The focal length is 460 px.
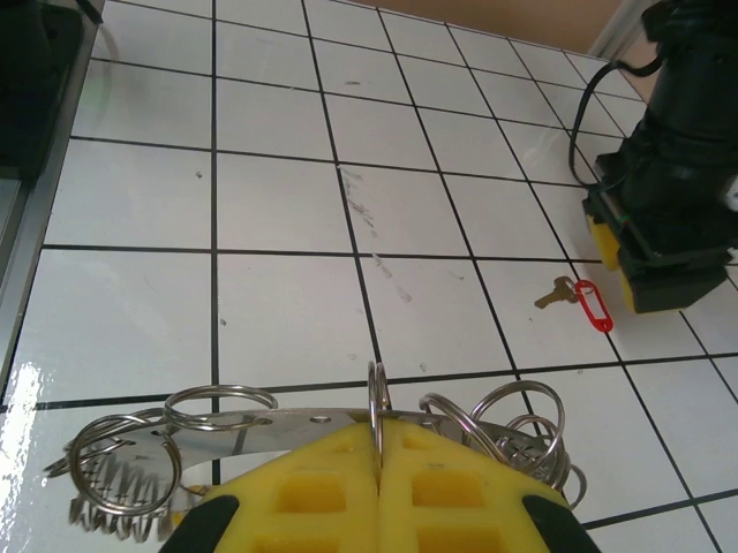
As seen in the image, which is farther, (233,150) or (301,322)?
(233,150)

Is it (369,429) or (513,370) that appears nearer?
(369,429)

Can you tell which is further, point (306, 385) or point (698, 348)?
point (698, 348)

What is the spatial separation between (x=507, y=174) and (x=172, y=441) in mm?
412

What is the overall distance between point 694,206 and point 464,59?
394mm

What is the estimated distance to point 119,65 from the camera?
38.1cm

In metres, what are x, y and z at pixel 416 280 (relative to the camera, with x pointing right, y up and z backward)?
(0.036, 0.001, -0.340)

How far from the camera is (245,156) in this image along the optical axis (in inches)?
14.27

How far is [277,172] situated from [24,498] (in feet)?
0.846

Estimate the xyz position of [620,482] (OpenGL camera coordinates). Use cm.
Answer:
(16.4, -13.0, -29.2)

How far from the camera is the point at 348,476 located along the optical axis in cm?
6.9

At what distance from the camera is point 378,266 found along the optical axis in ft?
1.106

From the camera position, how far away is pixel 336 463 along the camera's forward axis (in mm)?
73

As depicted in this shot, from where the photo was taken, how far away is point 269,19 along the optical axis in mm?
493

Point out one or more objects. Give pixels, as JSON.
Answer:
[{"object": "keyring", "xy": [248, 424]}]

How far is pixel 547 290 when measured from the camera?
1.228ft

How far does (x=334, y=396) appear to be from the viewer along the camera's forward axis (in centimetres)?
27.0

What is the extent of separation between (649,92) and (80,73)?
0.754 metres
